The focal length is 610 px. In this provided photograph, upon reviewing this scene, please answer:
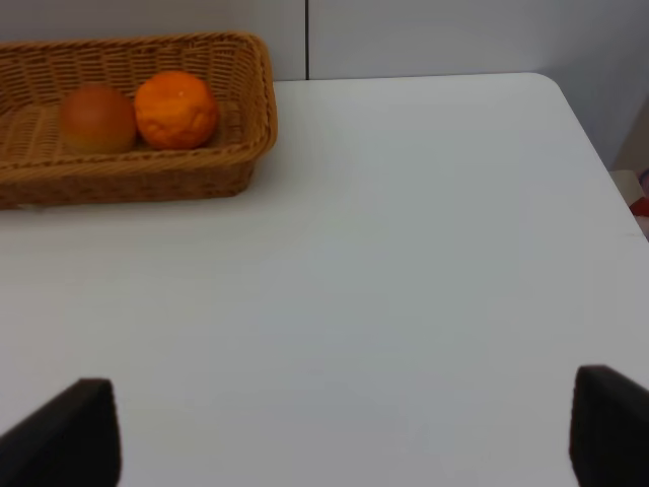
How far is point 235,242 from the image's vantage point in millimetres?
497

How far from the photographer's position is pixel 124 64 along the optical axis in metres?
0.586

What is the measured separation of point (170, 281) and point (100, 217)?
9.8 cm

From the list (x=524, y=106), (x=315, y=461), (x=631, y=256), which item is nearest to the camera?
(x=315, y=461)

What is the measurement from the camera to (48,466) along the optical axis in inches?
3.67

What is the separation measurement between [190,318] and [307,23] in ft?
1.060

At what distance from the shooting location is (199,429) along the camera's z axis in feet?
1.280

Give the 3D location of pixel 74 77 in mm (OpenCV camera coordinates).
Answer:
(-239, -163, 590)

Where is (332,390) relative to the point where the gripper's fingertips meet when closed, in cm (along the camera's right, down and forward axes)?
(0.1, 6.4, 28.8)

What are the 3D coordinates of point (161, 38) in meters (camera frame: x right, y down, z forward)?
(-0.151, -0.196, 0.574)

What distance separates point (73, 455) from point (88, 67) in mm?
555

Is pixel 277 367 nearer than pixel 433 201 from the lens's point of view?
Yes

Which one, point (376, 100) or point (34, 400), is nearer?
point (34, 400)

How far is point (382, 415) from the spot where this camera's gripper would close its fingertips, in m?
0.288

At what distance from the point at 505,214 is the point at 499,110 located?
148mm

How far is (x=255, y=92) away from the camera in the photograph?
0.552 metres

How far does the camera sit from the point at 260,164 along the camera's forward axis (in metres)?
0.561

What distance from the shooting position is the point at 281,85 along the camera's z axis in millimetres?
645

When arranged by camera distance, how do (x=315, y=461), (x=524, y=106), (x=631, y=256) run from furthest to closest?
(x=524, y=106) > (x=631, y=256) > (x=315, y=461)

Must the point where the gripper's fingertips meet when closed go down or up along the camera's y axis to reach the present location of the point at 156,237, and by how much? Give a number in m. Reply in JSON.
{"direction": "up", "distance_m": 0.039}

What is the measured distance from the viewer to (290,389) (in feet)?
1.341

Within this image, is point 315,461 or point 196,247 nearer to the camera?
point 315,461

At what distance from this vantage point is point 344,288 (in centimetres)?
46.4

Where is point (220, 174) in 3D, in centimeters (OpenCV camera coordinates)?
(-8.5, -6.1, 49.9)

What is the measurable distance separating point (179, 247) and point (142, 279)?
41 millimetres

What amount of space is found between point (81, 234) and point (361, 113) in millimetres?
288

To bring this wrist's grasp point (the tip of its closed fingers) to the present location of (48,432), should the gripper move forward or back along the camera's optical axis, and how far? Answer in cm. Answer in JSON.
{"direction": "back", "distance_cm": 2.5}
